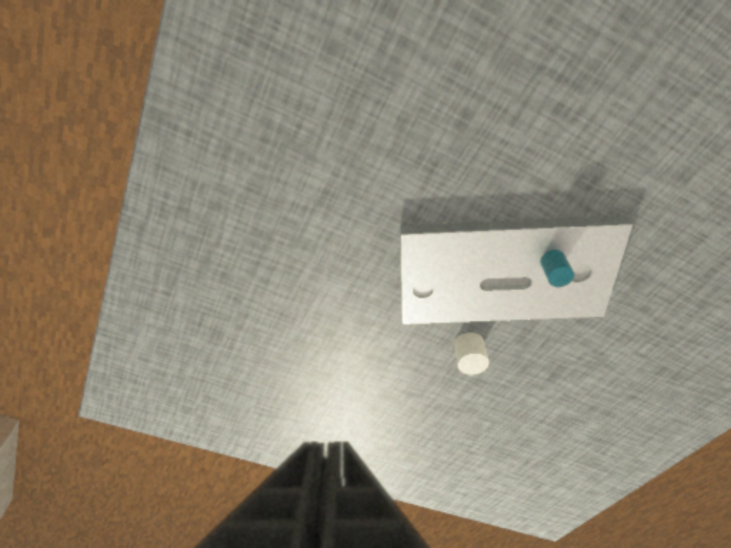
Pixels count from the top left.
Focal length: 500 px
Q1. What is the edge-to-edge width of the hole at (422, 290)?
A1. approx. 1.9 cm

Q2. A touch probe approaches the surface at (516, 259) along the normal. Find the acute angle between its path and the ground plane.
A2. approx. 90°

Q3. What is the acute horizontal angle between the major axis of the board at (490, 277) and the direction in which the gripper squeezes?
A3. approx. 3°

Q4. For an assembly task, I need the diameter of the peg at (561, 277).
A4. approx. 2.1 cm

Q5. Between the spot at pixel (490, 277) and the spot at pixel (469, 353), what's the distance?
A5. approx. 8.2 cm

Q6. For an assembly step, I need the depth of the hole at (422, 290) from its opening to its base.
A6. approx. 0.3 cm

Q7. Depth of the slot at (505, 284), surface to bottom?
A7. approx. 0.6 cm

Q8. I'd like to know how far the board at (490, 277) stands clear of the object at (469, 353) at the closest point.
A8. approx. 2.8 cm

